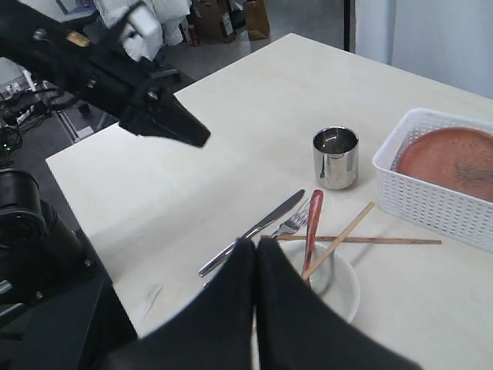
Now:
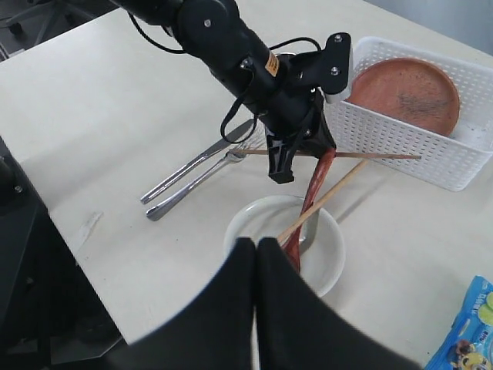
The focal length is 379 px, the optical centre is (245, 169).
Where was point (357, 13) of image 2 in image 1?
[402, 84]
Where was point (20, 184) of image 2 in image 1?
[89, 258]
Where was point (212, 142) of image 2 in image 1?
[265, 215]
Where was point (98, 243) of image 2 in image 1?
[159, 317]
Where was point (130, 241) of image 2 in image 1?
hidden
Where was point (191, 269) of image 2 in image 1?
hidden
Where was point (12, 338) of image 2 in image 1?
out of view
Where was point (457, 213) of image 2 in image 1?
out of view
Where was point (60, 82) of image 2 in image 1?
[126, 160]
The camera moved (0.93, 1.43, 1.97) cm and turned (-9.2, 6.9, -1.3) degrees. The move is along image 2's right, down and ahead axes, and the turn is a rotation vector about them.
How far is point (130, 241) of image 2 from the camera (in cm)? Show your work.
Same point in image 1: hidden, so can't triangulate
Estimated depth ≈ 48.4 cm
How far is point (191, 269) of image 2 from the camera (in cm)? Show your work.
Same point in image 1: hidden, so can't triangulate
Estimated depth ≈ 45.4 cm
